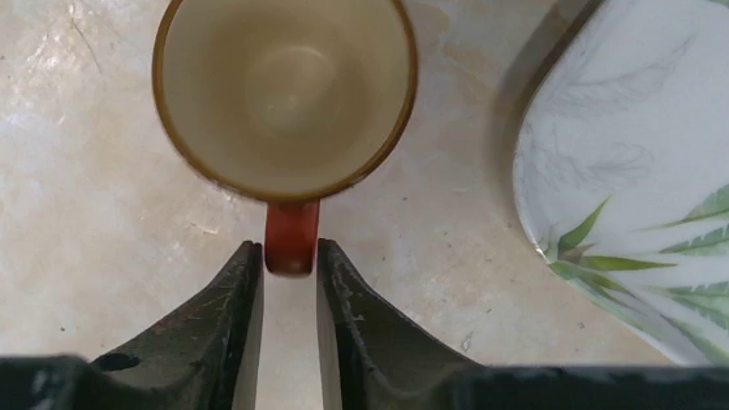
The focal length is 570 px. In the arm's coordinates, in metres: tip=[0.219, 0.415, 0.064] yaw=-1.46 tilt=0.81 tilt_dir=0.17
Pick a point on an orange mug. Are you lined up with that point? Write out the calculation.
Orange mug: pixel (283, 60)
Spot straight below the gripper: (289, 251)
Error right in the image ≈ -0.001 m
Error up in the image ≈ 0.048 m
Image right, in the arm's axes = (cos(yaw), sin(yaw)) = (cos(-1.46), sin(-1.46)) = (0.111, -0.994)
Image up, in the arm's axes = (-sin(yaw), cos(yaw)) = (0.994, 0.111)
Move = error right × image right + error up × image up = -0.001 × (0.111, -0.994) + 0.048 × (0.994, 0.111) = (0.048, 0.006) m
Target = tip + move = (0.219, 0.415) + (0.048, 0.006) = (0.267, 0.421) m
Length of the move = √(0.048² + 0.006²) = 0.048 m
Lined up (within 0.02 m)? 0.048 ≥ 0.02, so no
